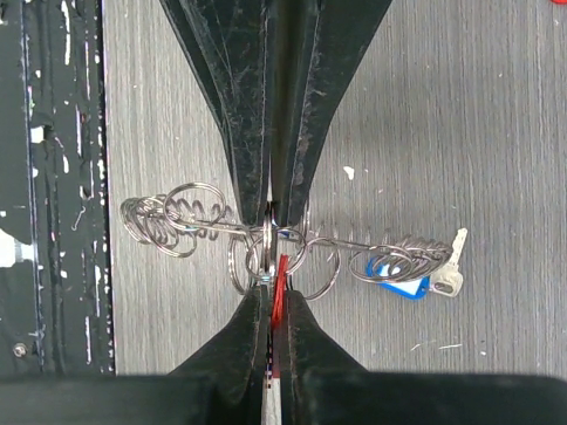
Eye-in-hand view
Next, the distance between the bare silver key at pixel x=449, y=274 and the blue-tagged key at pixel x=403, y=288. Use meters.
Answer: 0.036 m
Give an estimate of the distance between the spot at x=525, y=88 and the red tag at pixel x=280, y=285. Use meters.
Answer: 0.308 m
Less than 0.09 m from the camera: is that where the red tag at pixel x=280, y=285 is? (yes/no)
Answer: no
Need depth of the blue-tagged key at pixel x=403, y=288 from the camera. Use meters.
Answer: 0.346 m
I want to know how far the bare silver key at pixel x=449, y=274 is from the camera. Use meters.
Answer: 0.347 m
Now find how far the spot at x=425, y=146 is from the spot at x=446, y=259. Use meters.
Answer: 0.087 m
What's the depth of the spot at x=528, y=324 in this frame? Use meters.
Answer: 0.342 m
